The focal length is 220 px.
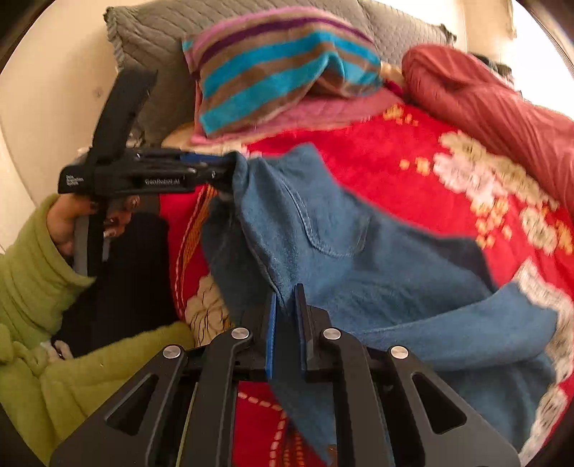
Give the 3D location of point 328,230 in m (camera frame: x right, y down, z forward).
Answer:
(0.037, -0.005, 0.183)

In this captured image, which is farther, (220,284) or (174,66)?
(174,66)

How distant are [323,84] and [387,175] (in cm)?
33.9

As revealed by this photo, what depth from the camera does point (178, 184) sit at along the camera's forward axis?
0.488 feet

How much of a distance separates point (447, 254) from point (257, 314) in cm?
18.5

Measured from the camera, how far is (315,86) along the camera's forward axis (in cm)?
46.9

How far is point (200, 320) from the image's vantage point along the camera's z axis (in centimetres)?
17.7

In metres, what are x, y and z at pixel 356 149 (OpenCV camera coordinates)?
(0.126, -0.153, 0.356)

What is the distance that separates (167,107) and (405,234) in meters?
0.74

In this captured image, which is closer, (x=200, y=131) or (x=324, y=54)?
(x=324, y=54)

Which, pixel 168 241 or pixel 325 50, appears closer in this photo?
pixel 168 241

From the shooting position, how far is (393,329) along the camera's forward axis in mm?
131

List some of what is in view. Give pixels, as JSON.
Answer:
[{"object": "green sleeve", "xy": [32, 272]}, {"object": "grey quilted pillow", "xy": [157, 32]}]

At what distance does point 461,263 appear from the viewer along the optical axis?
0.514 feet

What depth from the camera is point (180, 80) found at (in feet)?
1.67

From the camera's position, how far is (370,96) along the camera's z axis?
522 mm

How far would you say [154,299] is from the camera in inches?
7.81

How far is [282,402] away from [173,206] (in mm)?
290
